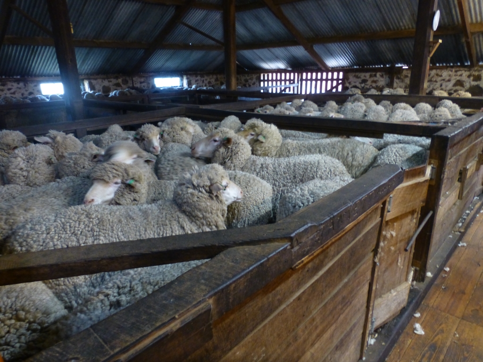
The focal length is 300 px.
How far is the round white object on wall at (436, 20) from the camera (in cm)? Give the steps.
Endpoints: (437, 9), (434, 30)
Actual span ≈ 35.2 cm
Span in pixels = √((437 - 434)² + (30 - 9)²) = 21 px
Distance from the camera = focal length · actual span / span in pixels = 300 · 35.2 / 21 = 502.9 cm
